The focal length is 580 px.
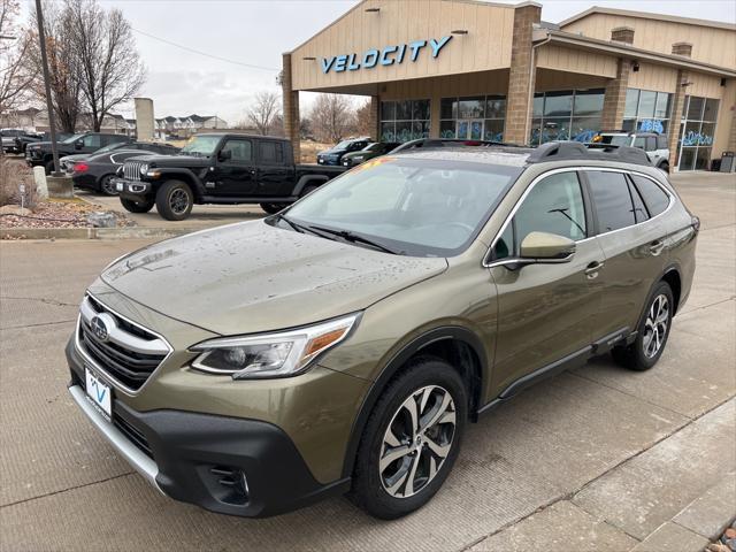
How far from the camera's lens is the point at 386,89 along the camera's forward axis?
3039cm

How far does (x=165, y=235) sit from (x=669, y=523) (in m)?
9.44

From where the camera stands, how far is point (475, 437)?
3508mm

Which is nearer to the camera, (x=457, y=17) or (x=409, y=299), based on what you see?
(x=409, y=299)

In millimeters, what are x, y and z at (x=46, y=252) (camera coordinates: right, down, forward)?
(-4656, -341, 8336)

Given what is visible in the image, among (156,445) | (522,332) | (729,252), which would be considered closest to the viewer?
(156,445)

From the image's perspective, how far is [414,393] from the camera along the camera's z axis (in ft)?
8.34

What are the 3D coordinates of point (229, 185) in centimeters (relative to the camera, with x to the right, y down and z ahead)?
(-289, -188, 1201)

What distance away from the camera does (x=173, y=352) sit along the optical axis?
216 centimetres

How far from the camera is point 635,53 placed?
67.8 ft

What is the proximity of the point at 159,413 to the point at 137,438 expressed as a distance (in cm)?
25

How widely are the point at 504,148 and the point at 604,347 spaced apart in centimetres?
150

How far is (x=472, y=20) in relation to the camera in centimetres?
1847

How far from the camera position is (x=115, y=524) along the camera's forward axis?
2.55 m

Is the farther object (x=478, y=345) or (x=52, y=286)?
(x=52, y=286)

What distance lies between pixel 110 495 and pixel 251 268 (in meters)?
1.29

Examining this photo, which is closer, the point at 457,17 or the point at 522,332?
the point at 522,332

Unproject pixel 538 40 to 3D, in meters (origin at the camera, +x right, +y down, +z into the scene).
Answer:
(4.98, -6.86, 16.78)

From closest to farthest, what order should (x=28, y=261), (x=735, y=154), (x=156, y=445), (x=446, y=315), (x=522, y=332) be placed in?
(x=156, y=445)
(x=446, y=315)
(x=522, y=332)
(x=28, y=261)
(x=735, y=154)

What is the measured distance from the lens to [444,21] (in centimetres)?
1948

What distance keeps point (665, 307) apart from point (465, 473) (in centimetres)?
262

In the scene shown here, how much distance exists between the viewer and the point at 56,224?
32.9 feet

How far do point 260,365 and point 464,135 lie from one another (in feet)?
90.0
